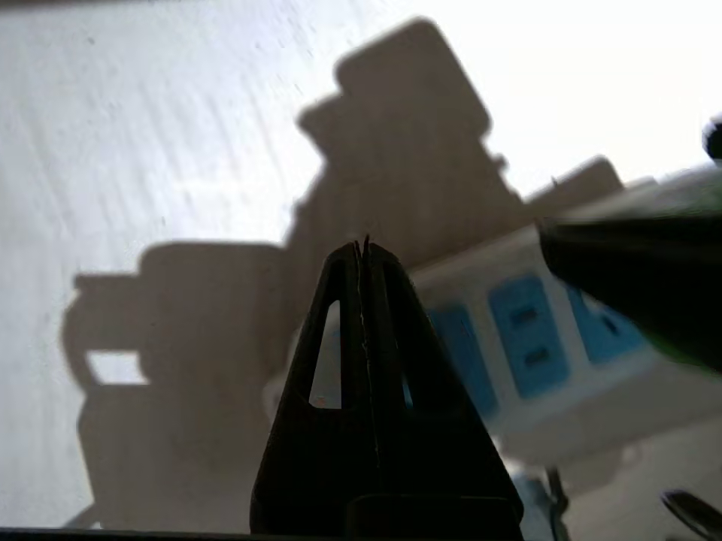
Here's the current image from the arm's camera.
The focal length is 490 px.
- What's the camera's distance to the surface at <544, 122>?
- About 20.9 centimetres.
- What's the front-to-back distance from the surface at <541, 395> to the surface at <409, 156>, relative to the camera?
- About 4.1 centimetres.
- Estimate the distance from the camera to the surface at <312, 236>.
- About 17.4 centimetres.
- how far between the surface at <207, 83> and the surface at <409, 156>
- About 7.9 centimetres.
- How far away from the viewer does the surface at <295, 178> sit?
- About 17.5 centimetres.
